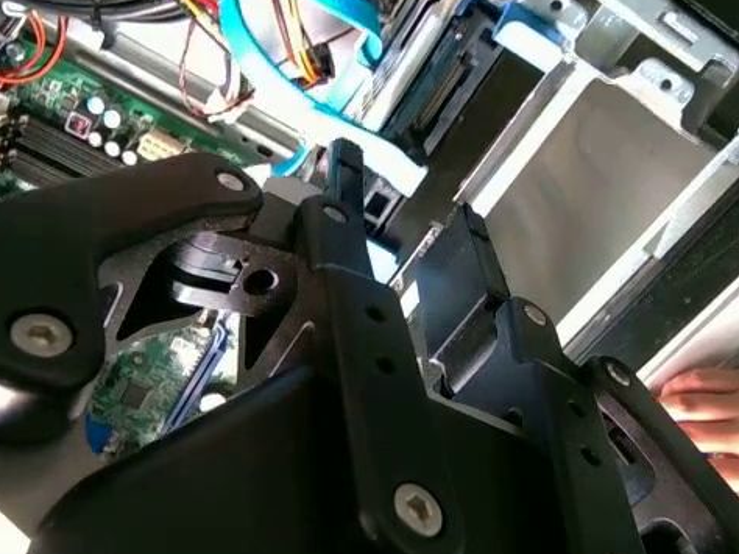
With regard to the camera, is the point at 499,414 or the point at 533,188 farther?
the point at 533,188

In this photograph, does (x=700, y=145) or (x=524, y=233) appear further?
(x=524, y=233)

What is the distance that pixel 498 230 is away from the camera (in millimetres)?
310

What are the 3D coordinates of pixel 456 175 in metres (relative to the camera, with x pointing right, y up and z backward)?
(0.024, 0.028, -0.172)

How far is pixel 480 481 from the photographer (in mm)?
81

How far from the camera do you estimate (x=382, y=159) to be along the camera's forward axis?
0.156m

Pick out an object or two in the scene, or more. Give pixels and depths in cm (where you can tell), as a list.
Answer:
- disk (437,72): 16.0 cm
- light blue cable (290,52)

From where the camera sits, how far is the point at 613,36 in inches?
6.02

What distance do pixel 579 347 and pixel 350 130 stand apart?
0.300 ft

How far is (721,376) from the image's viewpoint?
39.9 centimetres

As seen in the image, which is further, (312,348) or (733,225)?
(733,225)

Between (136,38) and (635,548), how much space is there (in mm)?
300

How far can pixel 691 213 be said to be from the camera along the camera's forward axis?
16.0 cm

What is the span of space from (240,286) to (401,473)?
0.056 metres

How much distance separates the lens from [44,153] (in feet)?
1.000

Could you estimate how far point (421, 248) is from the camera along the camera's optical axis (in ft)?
0.604

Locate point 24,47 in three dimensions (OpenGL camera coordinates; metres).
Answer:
(-0.163, 0.108, -0.282)

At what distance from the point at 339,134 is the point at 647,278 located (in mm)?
92
